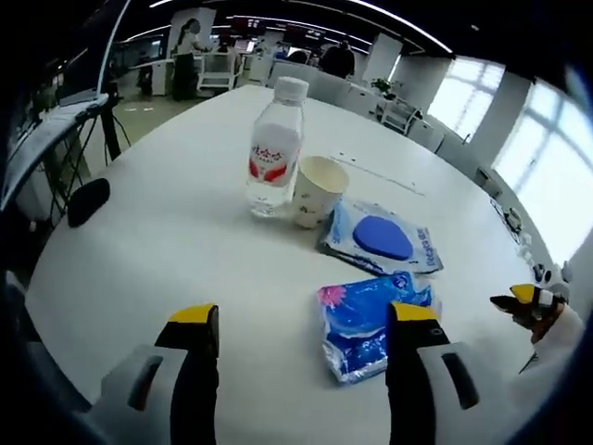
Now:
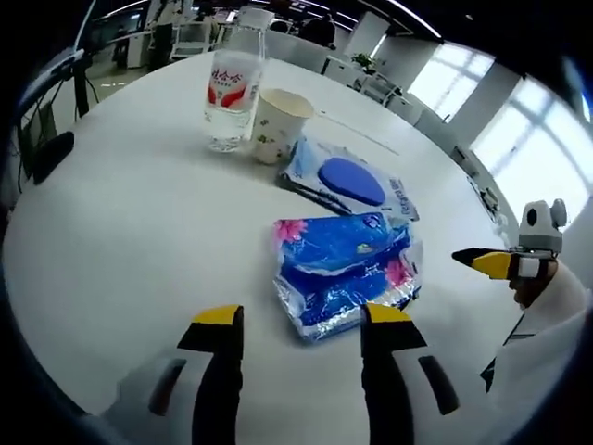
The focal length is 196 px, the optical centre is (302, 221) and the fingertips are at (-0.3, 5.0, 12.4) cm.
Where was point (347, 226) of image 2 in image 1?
[379, 288]
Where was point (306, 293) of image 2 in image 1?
[344, 348]
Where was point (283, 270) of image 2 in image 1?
[329, 336]
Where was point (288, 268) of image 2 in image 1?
[333, 335]
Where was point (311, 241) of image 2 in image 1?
[350, 305]
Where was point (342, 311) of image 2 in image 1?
[373, 361]
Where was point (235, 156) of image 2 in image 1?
[277, 221]
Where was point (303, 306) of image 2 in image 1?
[342, 359]
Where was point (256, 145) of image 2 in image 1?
[297, 212]
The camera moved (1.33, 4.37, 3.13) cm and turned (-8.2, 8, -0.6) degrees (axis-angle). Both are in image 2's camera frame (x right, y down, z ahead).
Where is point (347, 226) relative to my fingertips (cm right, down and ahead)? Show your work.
In image 1: (379, 288)
Lens distortion: too large to triangulate
Depth by eye: about 19.7 cm
Right of the camera = (x - centre x) * depth / focal length = (347 - 302) * 19.7 / 196 = 4.5 cm
Down from the camera = (y - centre y) * depth / focal length = (226 - 221) * 19.7 / 196 = 0.5 cm
Offset = (right, down, depth) - fingertips = (4.5, 0.5, 19.7) - (-0.3, 5.0, 12.4) = (4.8, -4.5, 7.3) cm
Is that point where the fingertips would close? no
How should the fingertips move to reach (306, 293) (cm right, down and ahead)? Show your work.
In image 1: (344, 348)
Lens distortion: too large to triangulate
Depth by eye: about 13.5 cm
Right of the camera: about 0.3 cm
Down from the camera: about 5.2 cm
Offset = (right, down, depth) - fingertips = (0.3, 5.2, 13.5) - (-0.3, 5.0, 12.4) = (0.6, 0.2, 1.1) cm
Is that point where the fingertips would close? maybe
